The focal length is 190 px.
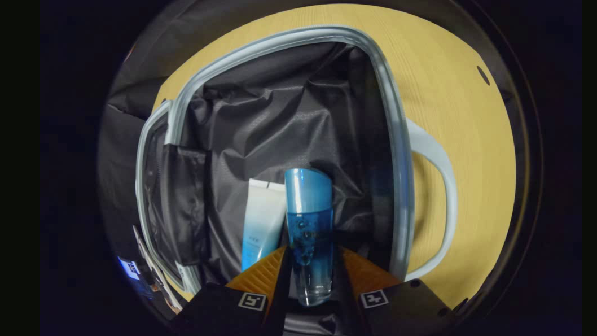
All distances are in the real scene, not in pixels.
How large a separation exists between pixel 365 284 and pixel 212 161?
0.235 meters

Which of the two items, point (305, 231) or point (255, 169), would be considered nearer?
point (305, 231)

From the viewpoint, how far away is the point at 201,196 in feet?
0.738

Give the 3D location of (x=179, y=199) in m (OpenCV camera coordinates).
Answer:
(-0.157, 0.042, 0.204)

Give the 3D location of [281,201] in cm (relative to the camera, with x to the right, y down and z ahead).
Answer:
(-1.7, 3.8, 18.2)

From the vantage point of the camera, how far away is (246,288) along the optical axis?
7.7 centimetres

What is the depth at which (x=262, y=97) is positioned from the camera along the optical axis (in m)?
0.207

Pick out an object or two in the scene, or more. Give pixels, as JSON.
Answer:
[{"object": "clear blue bottle", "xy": [310, 210]}]

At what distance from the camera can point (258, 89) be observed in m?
0.203

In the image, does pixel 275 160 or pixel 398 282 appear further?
pixel 275 160

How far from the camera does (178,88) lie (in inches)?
16.35

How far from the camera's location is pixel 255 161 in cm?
20.7

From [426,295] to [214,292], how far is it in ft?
0.340

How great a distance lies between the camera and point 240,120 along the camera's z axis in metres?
0.219

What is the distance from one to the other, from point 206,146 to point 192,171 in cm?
4.5

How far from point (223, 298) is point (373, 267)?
0.297 feet

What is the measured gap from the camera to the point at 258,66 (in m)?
0.167

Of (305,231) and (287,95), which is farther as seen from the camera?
(287,95)
